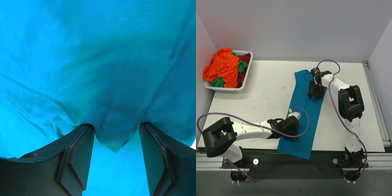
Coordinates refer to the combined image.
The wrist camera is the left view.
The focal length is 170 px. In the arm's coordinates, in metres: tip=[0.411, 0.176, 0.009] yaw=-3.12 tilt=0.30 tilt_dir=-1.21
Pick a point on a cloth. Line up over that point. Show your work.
Cloth: at (114, 127)
Spot straight below the gripper: (114, 122)
Error right in the image ~ 0.003 m
Error up in the image ~ 0.006 m, ignoring height (the point only appears below the landing spot because of the viewpoint)
Image right, in the arm's axes = (cos(yaw), sin(yaw)) = (cos(-3.12), sin(-3.12)) = (-1.000, -0.022)
Image up, in the arm's axes = (-sin(yaw), cos(yaw)) = (0.022, -1.000)
Move = error right * image right + error up * image up = 0.003 * (-1.000, -0.022) + 0.006 * (0.022, -1.000) = (-0.003, -0.006) m
Goal = tip + move = (0.411, 0.176) + (-0.003, -0.006) = (0.408, 0.170) m
Distance to move = sqrt((-0.003)**2 + (-0.006)**2) = 0.007 m
Lined up before the move (within 0.02 m)? 0.007 < 0.02, so yes
